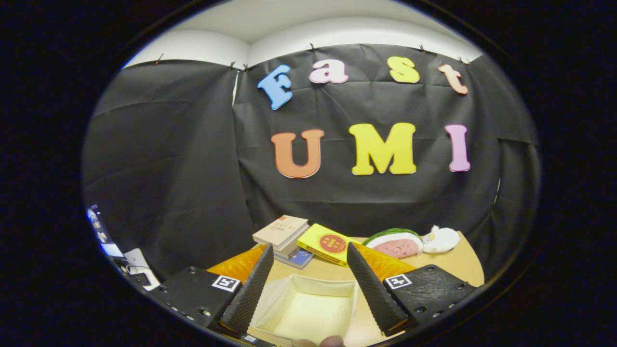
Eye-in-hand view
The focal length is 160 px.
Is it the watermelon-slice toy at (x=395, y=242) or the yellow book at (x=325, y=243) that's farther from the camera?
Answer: yellow book
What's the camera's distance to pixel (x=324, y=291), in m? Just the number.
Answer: 0.317
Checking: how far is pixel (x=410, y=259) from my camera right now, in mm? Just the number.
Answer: 483
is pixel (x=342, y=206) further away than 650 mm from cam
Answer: yep
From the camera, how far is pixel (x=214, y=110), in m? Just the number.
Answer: 0.794
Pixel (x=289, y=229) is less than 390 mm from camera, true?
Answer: nope
